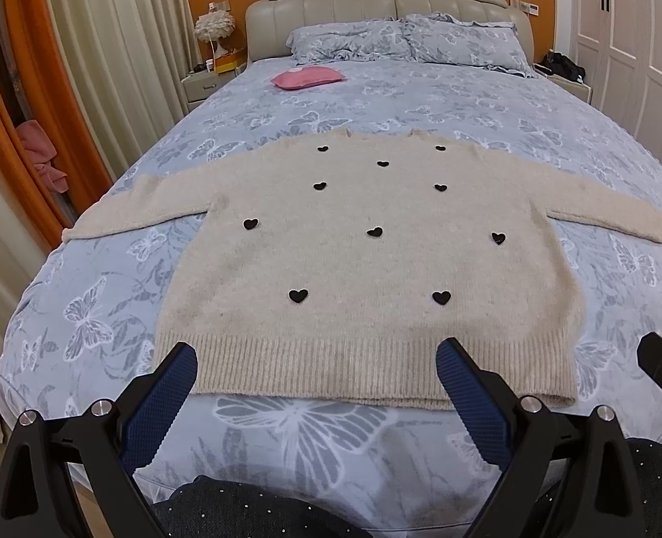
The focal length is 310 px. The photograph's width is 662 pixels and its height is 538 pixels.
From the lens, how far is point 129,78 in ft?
3.67

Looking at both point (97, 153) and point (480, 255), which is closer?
point (480, 255)

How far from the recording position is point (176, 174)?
557 millimetres

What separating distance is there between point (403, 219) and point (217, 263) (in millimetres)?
245

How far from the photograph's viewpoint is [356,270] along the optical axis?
343 millimetres

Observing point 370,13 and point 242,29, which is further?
point 242,29

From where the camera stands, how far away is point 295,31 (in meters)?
1.34

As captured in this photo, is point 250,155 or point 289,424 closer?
point 289,424

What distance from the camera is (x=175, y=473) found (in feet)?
0.67

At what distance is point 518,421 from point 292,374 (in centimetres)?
22.5

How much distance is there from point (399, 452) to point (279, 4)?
6.841ft

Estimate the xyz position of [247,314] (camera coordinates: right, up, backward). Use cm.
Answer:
(-8.7, -4.8, -31.3)

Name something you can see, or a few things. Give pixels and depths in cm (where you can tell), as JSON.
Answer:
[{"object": "bed", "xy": [614, 140]}, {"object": "cream knit sweater", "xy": [365, 269], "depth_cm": 34.2}, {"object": "pink pouch", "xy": [308, 78], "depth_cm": 91.6}]

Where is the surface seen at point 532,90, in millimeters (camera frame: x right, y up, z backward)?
(870, 735, -923)

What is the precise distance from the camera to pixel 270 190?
1.540 feet

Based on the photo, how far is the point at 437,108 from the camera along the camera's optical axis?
2.331ft

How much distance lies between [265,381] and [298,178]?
0.34 meters

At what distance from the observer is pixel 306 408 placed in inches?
9.87
